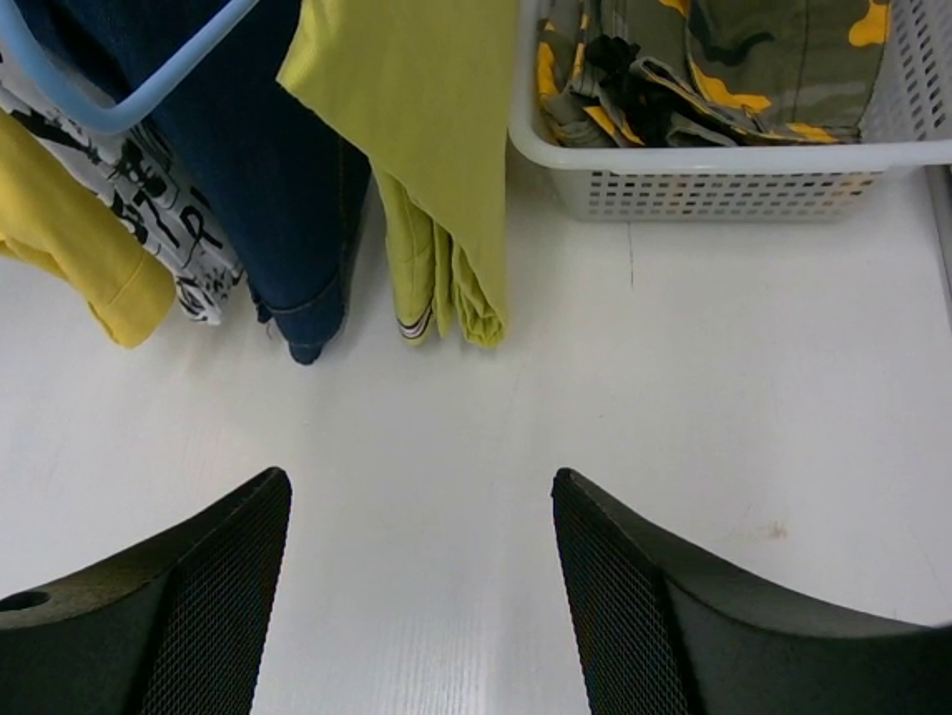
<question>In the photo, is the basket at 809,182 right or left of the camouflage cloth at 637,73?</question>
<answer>right</answer>
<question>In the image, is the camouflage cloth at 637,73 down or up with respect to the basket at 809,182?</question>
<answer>up</answer>
